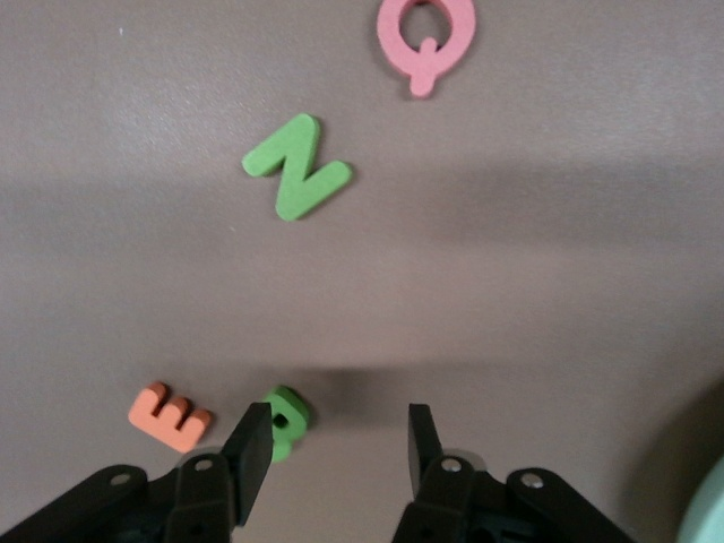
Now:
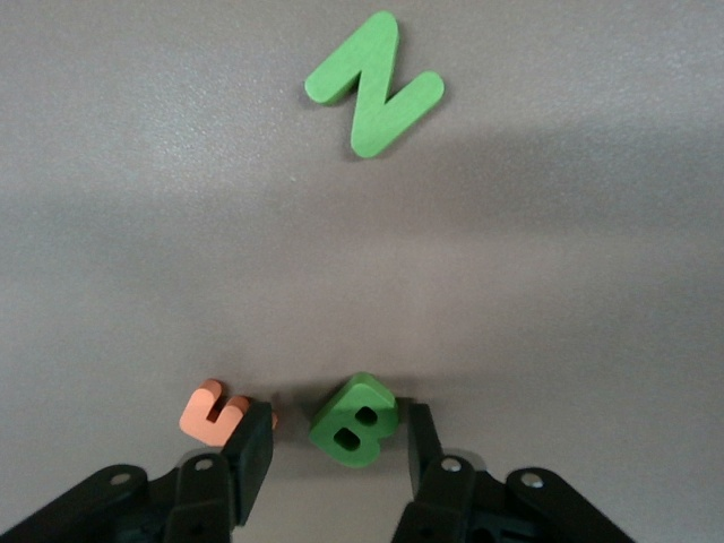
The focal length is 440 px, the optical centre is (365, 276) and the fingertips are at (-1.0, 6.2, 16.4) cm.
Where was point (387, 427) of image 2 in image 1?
[297, 430]
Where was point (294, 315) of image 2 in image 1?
[229, 334]
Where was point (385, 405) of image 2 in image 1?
[294, 413]
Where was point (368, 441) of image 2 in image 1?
[280, 441]
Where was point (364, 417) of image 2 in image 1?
[279, 422]
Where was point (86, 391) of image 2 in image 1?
[52, 385]
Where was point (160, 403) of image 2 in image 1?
[112, 398]
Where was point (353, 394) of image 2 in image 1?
[271, 402]
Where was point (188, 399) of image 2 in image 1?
[136, 398]
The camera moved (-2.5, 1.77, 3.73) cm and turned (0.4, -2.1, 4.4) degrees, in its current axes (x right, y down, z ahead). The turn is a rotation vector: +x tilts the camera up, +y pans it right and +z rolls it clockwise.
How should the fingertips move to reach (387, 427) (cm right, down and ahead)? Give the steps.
Match in image 1: (297, 430)
Lens distortion: small
With the camera's turn undone = (297, 430) rotated by (-0.4, 2.1, -4.4) degrees = (325, 437)
Disparity in x = 325 − 387 = -62 px
Pixels from centre = 325 − 365 = -40 px
Depth = (focal length × move right − pixels from centre × move ahead) ÷ disparity = (440 × (-2.5) − (-40) × 3.73) ÷ (-62) = (-1100 − (-149.2)) ÷ (-62) = -950.8 ÷ (-62) = 15.3 cm
Right of the camera = (x − centre x) × depth ÷ focal length = (387 − 365) × 15.3 ÷ 440 = 0.8 cm
Down from the camera = (y − centre y) × depth ÷ focal length = (427 − 276) × 15.3 ÷ 440 = 5.3 cm
From the fingertips = (right, down, depth) − fingertips = (0.8, 5.3, 15.3) − (-1.0, 6.2, 16.4) = (1.8, -0.9, -1.1) cm
Between the fingers? yes
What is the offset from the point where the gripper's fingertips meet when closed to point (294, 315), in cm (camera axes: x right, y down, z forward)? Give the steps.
Match in image 1: (229, 334)
Lens distortion: small
With the camera's turn undone = (229, 334) rotated by (-0.4, 2.1, -4.4) degrees = (251, 346)
Disparity in x = 251 − 294 = -43 px
Pixels from centre = 251 − 365 = -114 px
Depth = (focal length × move right − pixels from centre × move ahead) ÷ disparity = (440 × (-2.5) − (-114) × 3.73) ÷ (-43) = (-1100 − (-425.22)) ÷ (-43) = -674.78 ÷ (-43) = 15.7 cm
Right of the camera = (x − centre x) × depth ÷ focal length = (294 − 365) × 15.7 ÷ 440 = -2.5 cm
Down from the camera = (y − centre y) × depth ÷ focal length = (315 − 276) × 15.7 ÷ 440 = 1.4 cm
From the fingertips = (right, down, depth) − fingertips = (-2.5, 1.4, 15.7) − (-1.0, 6.2, 16.4) = (-1.5, -4.8, -0.7) cm
Between the fingers? no
